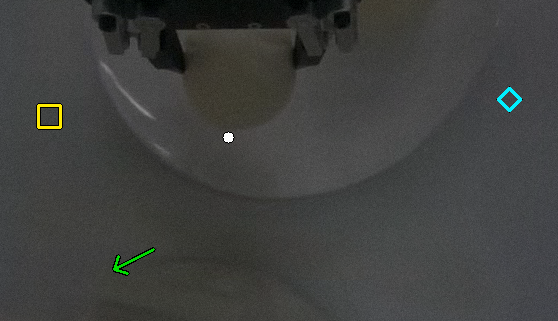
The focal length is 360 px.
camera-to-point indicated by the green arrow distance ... 313 mm
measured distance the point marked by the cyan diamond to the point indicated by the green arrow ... 344 mm
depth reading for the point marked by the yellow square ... 310 mm
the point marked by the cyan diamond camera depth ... 257 mm
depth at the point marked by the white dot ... 271 mm
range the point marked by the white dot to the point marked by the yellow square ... 178 mm
